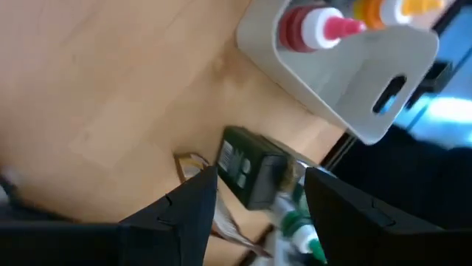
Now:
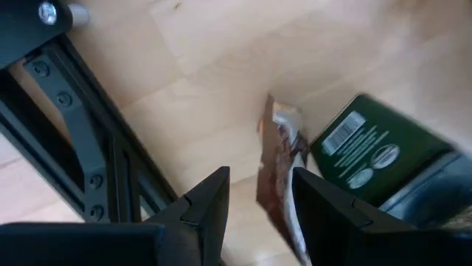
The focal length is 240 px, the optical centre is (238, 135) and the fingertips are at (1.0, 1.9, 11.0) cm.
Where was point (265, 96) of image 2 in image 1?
[172, 156]
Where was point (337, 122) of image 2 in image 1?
[220, 149]
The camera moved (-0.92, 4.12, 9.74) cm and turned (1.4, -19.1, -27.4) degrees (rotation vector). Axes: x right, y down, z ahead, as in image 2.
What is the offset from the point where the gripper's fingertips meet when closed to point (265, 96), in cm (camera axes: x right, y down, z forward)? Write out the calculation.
Same point in image 1: (172, 156)
Lens distortion: small
Without the rotation = (172, 156) rotated by (-1.4, 19.1, 27.4) degrees = (247, 148)
Disparity in y = 148 - 96 = 52 px
Pixels from centre = 148 - 135 = 13 px
Depth = (focal length × move down - pixels from centre × move ahead) / disparity = (240 × 4.12 - 13 × 9.74) / 52 = (988.8 - 126.62) / 52 = 862.18 / 52 = 16.6 cm
Right of the camera = (x - centre x) × depth / focal length = (265 - 238) × 16.6 / 240 = 1.9 cm
Down from the camera = (y - centre y) × depth / focal length = (96 - 135) × 16.6 / 240 = -2.7 cm
Offset = (right, down, depth) - fingertips = (1.9, -2.7, 16.6) - (1.0, 1.9, 11.0) = (0.9, -4.6, 5.6) cm
Between the fingers? no
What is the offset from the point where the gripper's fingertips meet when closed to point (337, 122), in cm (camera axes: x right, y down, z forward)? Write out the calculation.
Same point in image 1: (220, 149)
Lens distortion: small
Without the rotation = (220, 149) rotated by (-1.4, 19.1, 27.4) degrees = (292, 164)
Disparity in x = 292 - 337 = -45 px
Pixels from centre = 292 - 238 = 54 px
Depth = (focal length × move right - pixels from centre × move ahead) / disparity = (240 × (-0.92) - 54 × 9.74) / (-45) = (-220.8 - 525.96) / (-45) = -746.76 / (-45) = 16.6 cm
Right of the camera = (x - centre x) × depth / focal length = (337 - 238) × 16.6 / 240 = 6.8 cm
Down from the camera = (y - centre y) × depth / focal length = (122 - 135) × 16.6 / 240 = -0.9 cm
Offset = (right, down, depth) - fingertips = (6.8, -0.9, 16.6) - (1.0, 1.9, 11.0) = (5.8, -2.8, 5.6) cm
Between the fingers? no
